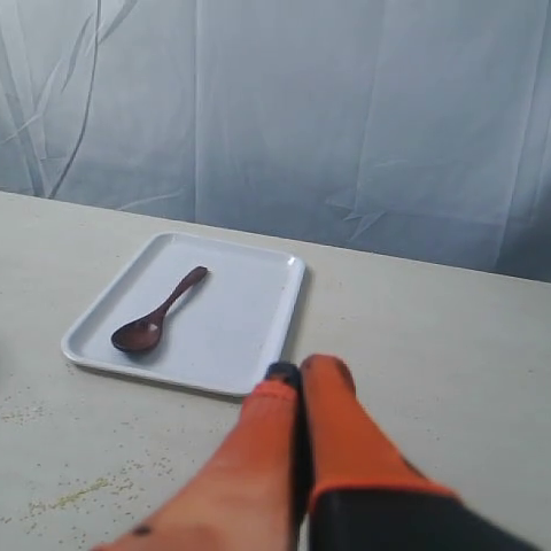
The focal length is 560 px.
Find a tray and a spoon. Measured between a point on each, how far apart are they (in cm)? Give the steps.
Tray: at (226, 327), depth ≈ 57.0 cm
Spoon: at (140, 335), depth ≈ 52.6 cm
Offset across the image ≈ 7.4 cm
Depth offset = 57.0 - 52.6 = 4.4 cm
Straight-line distance = sqrt(offset across the image^2 + depth offset^2) = sqrt(7.4^2 + 4.4^2) = 8.6 cm
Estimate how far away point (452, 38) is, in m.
0.72
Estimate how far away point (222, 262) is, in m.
0.68
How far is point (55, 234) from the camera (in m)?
0.69
